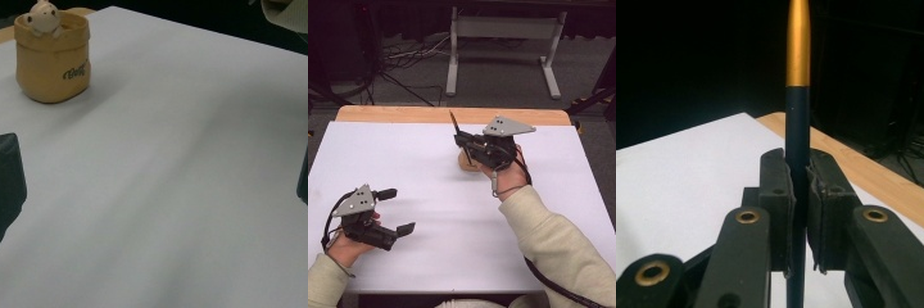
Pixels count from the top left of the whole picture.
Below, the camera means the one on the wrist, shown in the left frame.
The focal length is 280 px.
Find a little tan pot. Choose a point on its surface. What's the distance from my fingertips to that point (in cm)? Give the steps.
Where the fingertips would meet: at (154, 142), depth ≈ 10.8 cm
Little tan pot: at (52, 59), depth ≈ 27.9 cm
Forward = object depth - fingertip depth = 27.9 - 10.8 = 17.1 cm
Right of the fingertips ≈ -9.6 cm
Down from the fingertips ≈ -9.1 cm
Total distance = √(forward² + right² + down²) = √(17.1² + (-9.6)² + (-9.1)²) = 21.6 cm
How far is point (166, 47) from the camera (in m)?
0.474
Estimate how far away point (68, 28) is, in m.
0.322
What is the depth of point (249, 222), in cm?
21.8
